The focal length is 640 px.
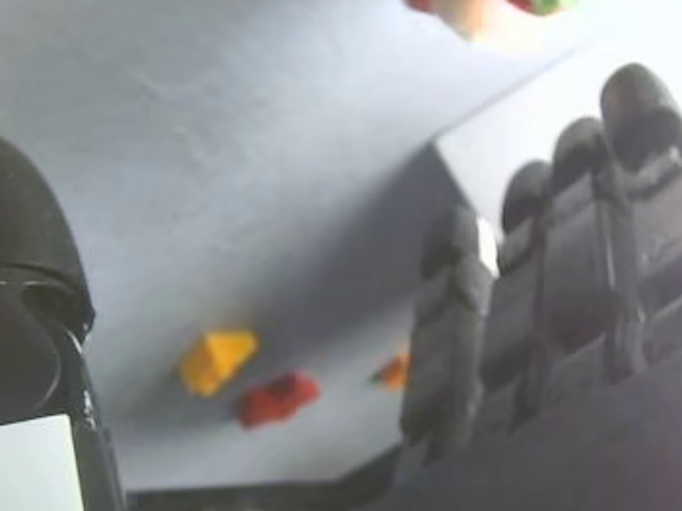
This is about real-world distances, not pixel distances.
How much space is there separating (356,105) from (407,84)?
0.022 m

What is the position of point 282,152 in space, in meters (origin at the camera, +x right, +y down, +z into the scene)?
(-0.022, -0.041, 0.270)

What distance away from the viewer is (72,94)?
21.1 centimetres

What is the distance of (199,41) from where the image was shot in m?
0.212

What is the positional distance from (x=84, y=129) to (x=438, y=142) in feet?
0.478

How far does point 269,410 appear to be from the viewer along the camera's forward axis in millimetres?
491

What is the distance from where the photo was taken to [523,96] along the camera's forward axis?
29.1cm

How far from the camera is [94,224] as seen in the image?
0.864 ft

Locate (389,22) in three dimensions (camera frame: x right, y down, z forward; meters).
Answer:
(0.018, -0.081, 0.234)

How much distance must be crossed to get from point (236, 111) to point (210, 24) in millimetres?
39

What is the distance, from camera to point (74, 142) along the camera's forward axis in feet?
0.744

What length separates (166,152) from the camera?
246 mm

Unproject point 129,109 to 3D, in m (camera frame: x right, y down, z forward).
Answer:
(-0.065, -0.045, 0.224)

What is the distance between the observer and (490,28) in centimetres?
17.2

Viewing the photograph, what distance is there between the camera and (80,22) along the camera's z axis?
19.3 cm
